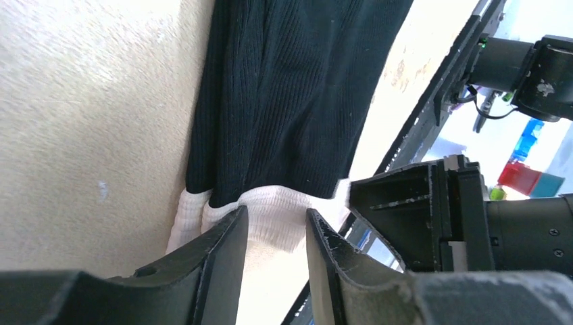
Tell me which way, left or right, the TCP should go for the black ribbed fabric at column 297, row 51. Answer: right
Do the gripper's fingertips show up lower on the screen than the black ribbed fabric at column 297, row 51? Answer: yes
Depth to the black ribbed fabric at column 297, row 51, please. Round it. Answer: roughly 13 cm
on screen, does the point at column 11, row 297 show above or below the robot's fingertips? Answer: below
